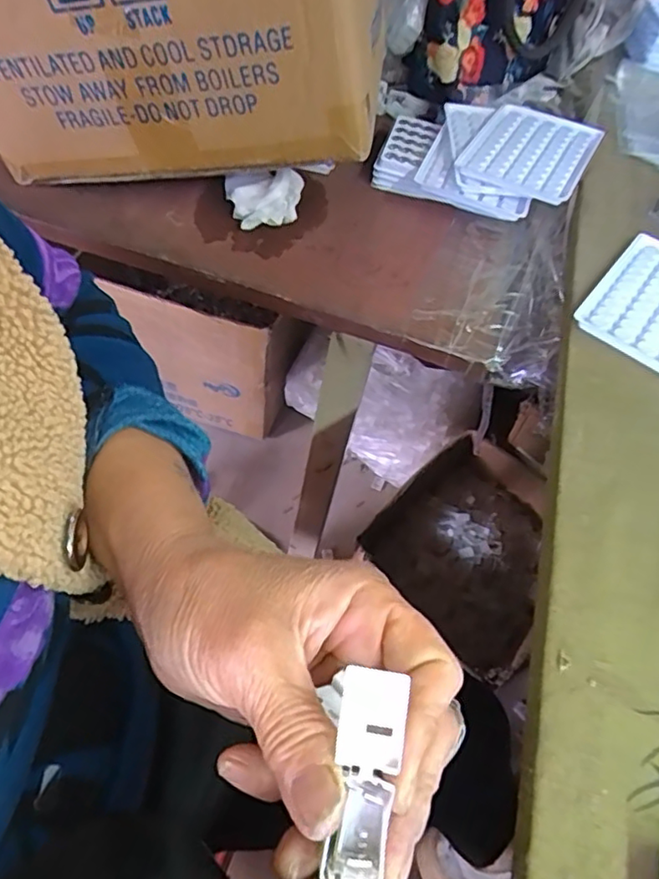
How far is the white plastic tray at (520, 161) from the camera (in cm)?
50.6
